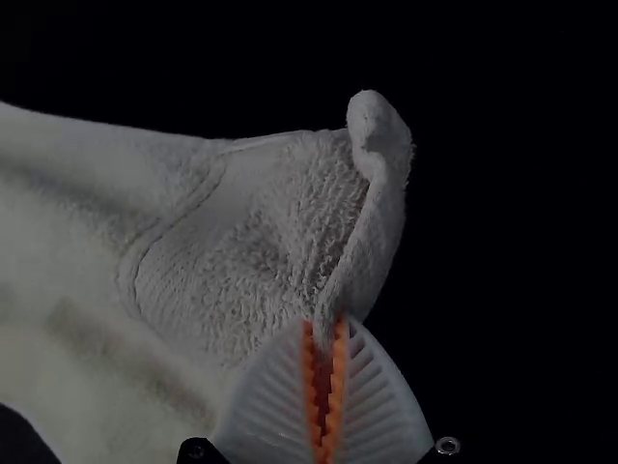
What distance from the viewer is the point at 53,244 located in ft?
0.568

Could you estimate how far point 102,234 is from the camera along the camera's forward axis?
6.63 inches

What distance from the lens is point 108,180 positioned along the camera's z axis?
174 mm
